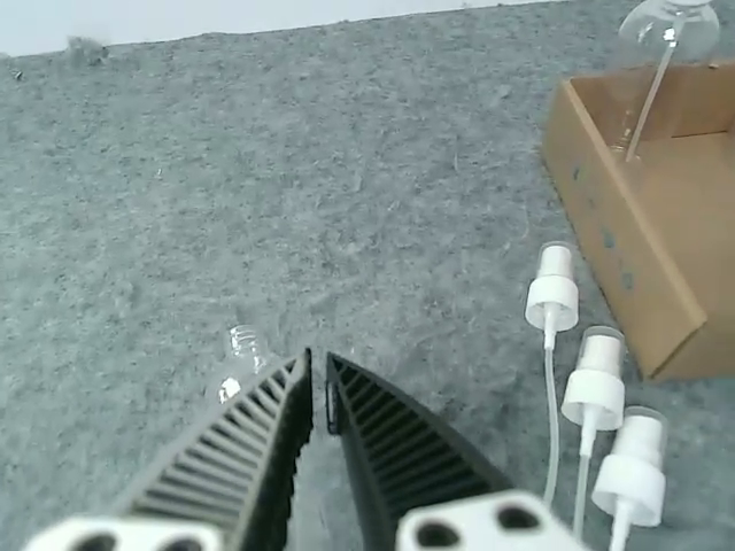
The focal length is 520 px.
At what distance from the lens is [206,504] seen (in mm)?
80

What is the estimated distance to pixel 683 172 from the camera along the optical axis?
0.331 meters

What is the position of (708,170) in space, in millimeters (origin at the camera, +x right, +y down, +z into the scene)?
(218, -70, 332)

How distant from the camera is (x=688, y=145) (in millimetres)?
345

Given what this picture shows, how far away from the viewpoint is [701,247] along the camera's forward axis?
298 mm

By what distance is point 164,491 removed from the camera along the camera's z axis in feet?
0.273

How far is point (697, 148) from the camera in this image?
0.343m

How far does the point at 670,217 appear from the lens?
311 mm

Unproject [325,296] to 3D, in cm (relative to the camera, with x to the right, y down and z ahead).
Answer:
(-2.2, 1.0, 28.3)

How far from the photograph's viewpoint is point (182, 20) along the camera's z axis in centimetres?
49.2

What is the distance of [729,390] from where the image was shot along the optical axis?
9.36 inches
